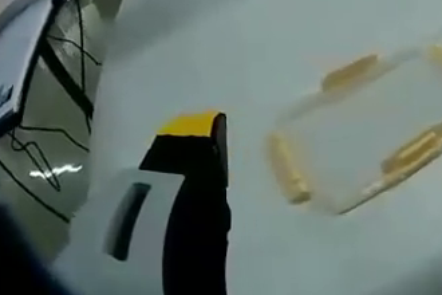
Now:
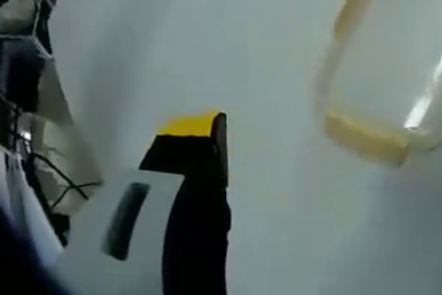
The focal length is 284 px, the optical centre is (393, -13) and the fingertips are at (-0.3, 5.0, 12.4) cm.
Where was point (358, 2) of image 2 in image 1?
[359, 76]
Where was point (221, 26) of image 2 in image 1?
[261, 36]
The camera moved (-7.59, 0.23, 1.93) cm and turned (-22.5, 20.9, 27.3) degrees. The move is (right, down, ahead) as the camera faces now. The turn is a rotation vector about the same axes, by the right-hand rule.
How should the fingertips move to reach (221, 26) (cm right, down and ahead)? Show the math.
Same point in image 1: (261, 36)
Lens distortion: too large to triangulate
Depth: about 25.1 cm
Right of the camera: about -17.6 cm
Down from the camera: about 3.9 cm
From the fingertips = (right, down, depth) - fingertips = (-17.6, 3.9, 25.1) - (-0.3, 5.0, 12.4) = (-17.3, -1.1, 12.7) cm
Between the fingers? no
